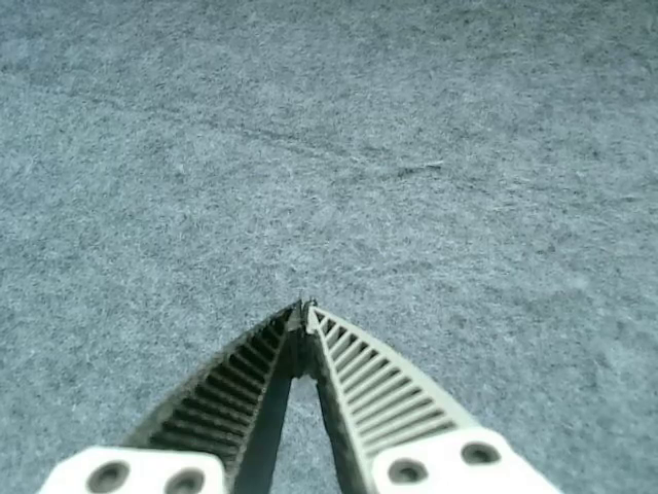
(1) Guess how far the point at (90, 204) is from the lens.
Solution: The range from the camera to the point at (90, 204) is 235mm.
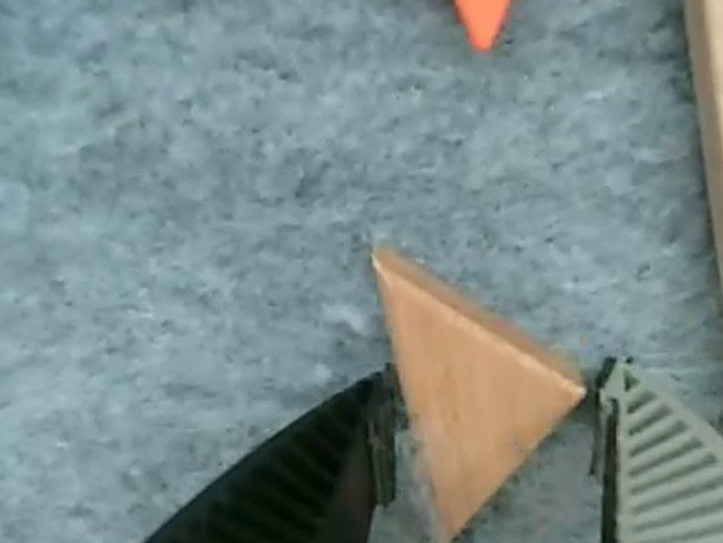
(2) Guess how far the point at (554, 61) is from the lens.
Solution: The range from the camera to the point at (554, 61) is 99mm.
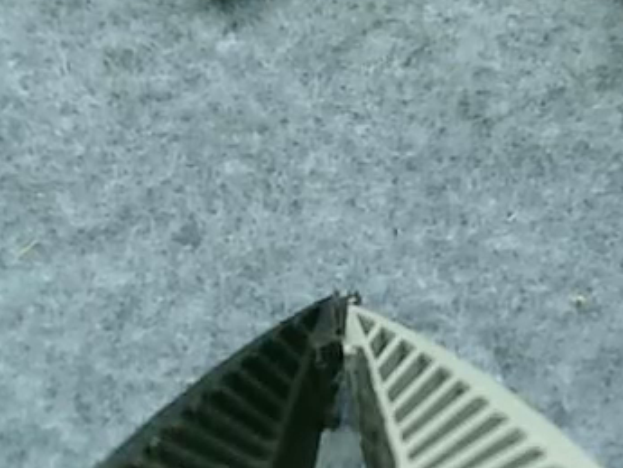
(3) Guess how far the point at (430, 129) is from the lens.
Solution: The range from the camera to the point at (430, 129) is 133mm.
